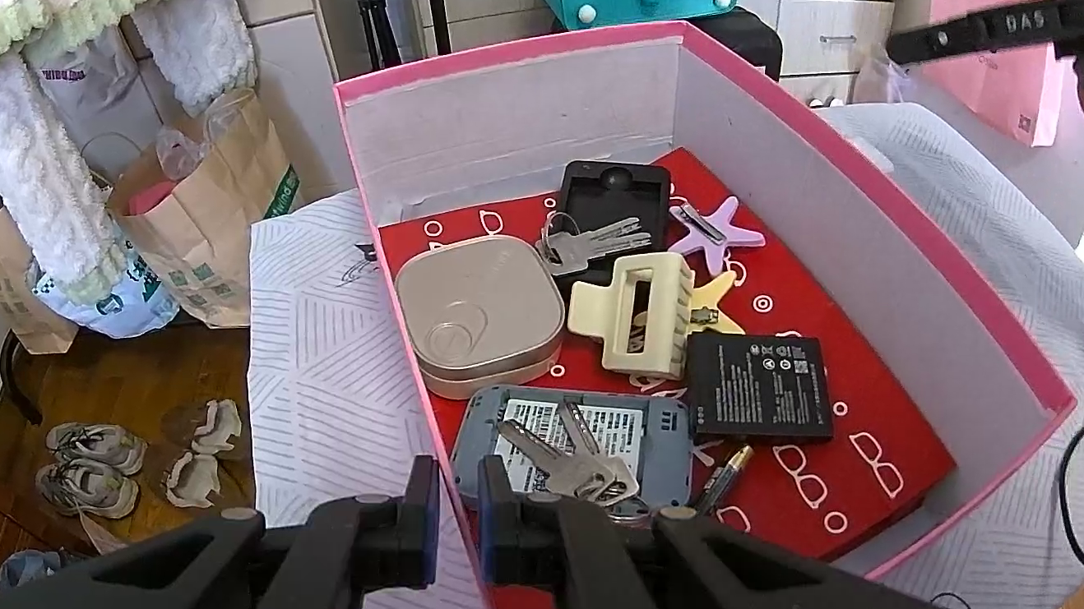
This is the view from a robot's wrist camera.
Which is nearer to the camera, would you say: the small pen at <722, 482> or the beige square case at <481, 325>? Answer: That's the small pen.
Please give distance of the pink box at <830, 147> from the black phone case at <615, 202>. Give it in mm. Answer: I'd say 125 mm.
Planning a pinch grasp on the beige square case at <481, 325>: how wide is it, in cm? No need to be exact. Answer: Probably around 7 cm.
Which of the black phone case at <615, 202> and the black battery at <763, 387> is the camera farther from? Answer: The black phone case, I'd say.
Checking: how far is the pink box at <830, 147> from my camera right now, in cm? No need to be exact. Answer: I'd say 23 cm.
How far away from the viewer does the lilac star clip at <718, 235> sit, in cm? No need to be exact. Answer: Looks like 29 cm.
